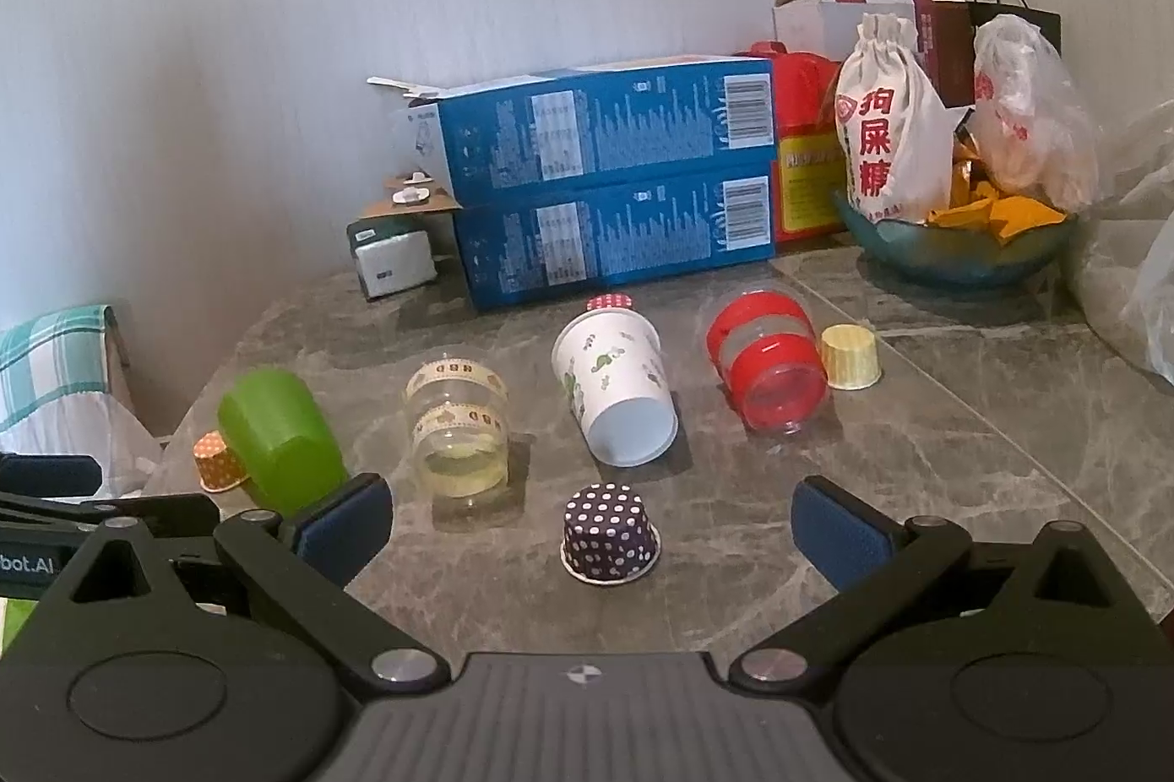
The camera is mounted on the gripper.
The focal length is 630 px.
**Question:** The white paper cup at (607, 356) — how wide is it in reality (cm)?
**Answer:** Close to 5.7 cm.

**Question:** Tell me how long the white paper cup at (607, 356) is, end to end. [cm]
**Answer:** My estimate is 9.8 cm.

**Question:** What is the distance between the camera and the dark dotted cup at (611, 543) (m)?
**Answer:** The camera is 0.277 m from the dark dotted cup at (611, 543).

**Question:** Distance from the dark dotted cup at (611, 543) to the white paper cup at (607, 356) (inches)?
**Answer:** About 4.7 in, straight-line.

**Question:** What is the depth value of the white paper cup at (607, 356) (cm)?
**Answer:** I'd say 36.2 cm.

